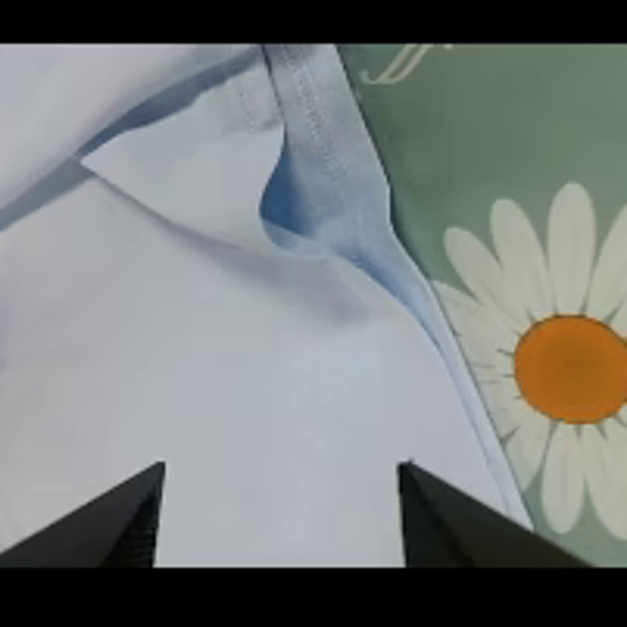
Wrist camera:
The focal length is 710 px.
Q1. Tell me whether the surface at (244, 435) is closer to the camera than the surface at (366, 260).
A1. nope

Q2. Tell me whether the surface at (63, 463) is closer to the camera than the surface at (372, 173).
A2. nope

Q3. Estimate how far from the lens the surface at (229, 301) is. I need it in meters. Just the number.
A3. 0.307

Q4. Estimate the true distance between the surface at (372, 173) and the surface at (229, 301). I need it in meters. Just the number.
A4. 0.087

Q5. Find the distance between the surface at (366, 260) and the surface at (244, 435). I need it in meters. Just the number.
A5. 0.104

Q6. Depth estimate for the surface at (210, 157), please. I need it in meters. Just the number.
A6. 0.293

Q7. The surface at (223, 232) is how far from the camera (meters)? Just the number.
A7. 0.300

